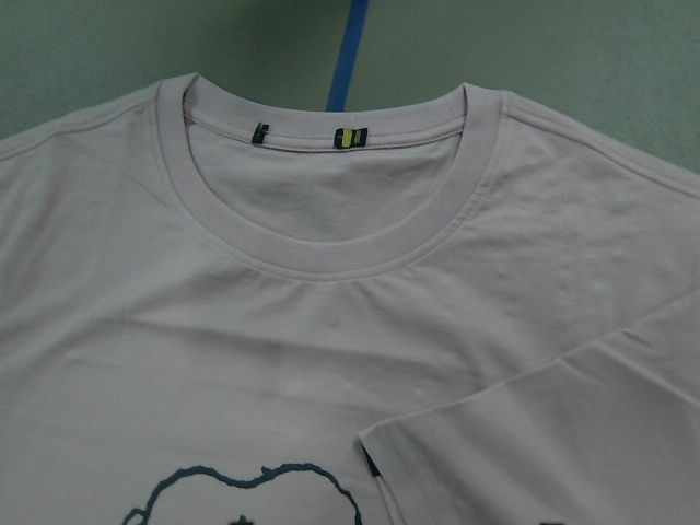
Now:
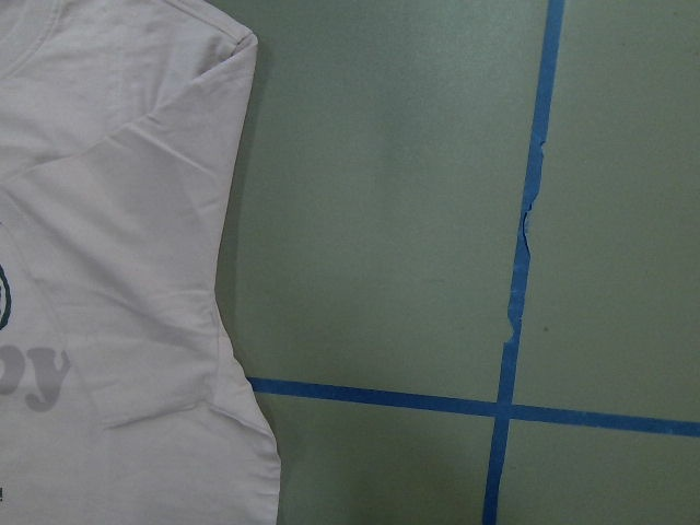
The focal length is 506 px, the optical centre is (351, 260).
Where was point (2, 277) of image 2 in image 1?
out of view
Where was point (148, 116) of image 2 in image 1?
[625, 332]
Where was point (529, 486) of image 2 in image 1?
out of view
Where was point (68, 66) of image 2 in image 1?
[497, 255]
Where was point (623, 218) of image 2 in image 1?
out of view
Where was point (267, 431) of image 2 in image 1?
out of view
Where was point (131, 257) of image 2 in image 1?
out of view
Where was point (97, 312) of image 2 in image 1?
out of view
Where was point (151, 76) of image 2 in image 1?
[626, 274]
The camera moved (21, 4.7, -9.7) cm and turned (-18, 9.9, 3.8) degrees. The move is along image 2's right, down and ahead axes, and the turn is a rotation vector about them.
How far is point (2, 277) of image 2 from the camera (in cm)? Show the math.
Same point in image 1: out of view, so can't triangulate
Depth by eye ≈ 33.7 cm
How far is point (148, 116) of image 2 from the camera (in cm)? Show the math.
Same point in image 1: (625, 332)
Lens distortion: small
Corrected for the turn = (625, 332) rotated by (18, -9.9, -3.8) degrees = (521, 157)
Shift in x = 521 - 148 = 373 px
Pixels from centre = 521 - 351 = 170 px
Depth = (focal length * move right - pixels from centre * move ahead) / shift = (506 * 21 - 170 * (-9.7)) / 373 = (10626 - (-1649)) / 373 = 12275 / 373 = 32.9 cm
